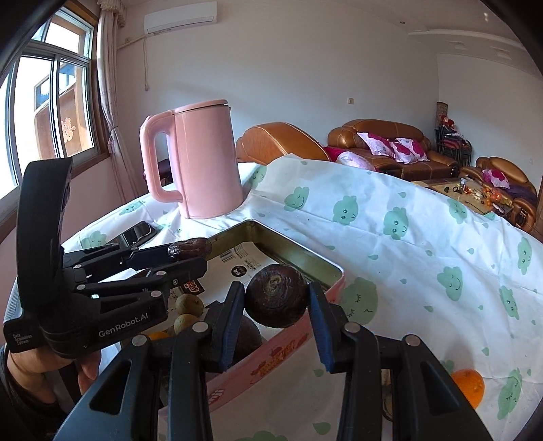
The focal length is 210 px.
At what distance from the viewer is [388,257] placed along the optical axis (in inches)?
9.94

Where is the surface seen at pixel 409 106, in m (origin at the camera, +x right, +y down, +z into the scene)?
(2.328, -2.197, 2.527)

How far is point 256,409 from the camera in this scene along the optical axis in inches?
4.66

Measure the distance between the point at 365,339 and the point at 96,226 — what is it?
49.9 centimetres

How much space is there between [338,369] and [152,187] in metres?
0.36

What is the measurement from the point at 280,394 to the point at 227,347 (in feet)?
0.34

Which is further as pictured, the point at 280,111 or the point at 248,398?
the point at 280,111

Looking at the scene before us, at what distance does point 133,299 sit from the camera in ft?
0.31

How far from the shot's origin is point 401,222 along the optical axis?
295 mm

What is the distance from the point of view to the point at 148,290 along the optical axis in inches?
4.42

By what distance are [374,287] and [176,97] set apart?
7.894 ft

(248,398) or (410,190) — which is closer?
(248,398)

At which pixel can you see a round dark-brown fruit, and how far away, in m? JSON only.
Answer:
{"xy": [275, 296], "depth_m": 0.110}

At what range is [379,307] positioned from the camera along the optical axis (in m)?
0.19

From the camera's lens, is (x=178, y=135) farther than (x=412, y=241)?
Yes

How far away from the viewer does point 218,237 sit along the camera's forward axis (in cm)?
24.9

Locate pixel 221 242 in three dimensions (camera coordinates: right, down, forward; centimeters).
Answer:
(-6.6, 1.0, 25.4)

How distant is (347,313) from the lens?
0.627ft
